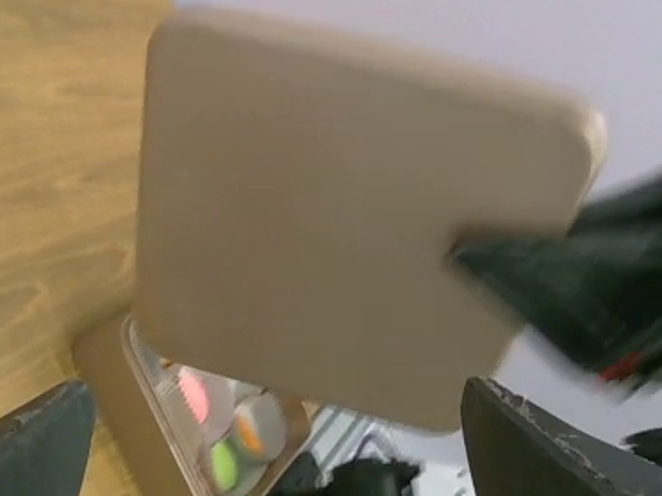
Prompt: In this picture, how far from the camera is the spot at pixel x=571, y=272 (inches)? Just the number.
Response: 11.5

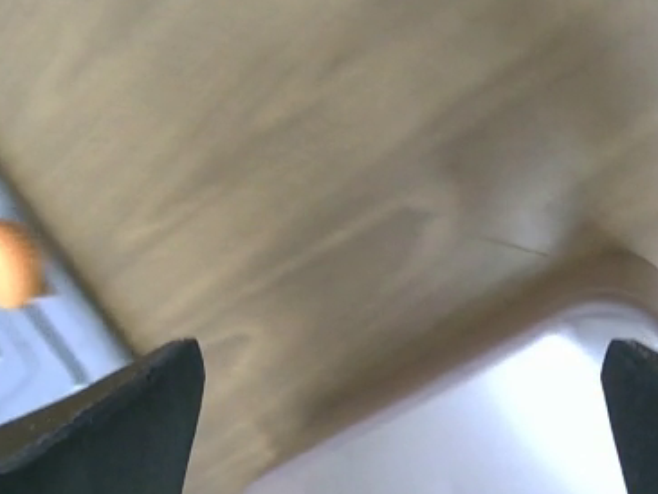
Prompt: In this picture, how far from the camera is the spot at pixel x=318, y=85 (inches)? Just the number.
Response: 11.6

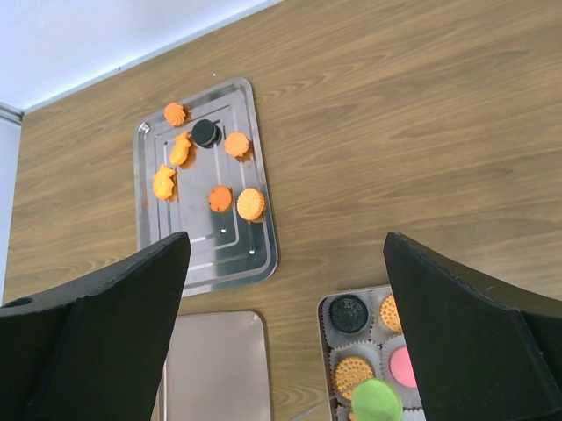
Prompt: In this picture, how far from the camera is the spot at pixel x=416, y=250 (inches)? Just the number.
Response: 4.8

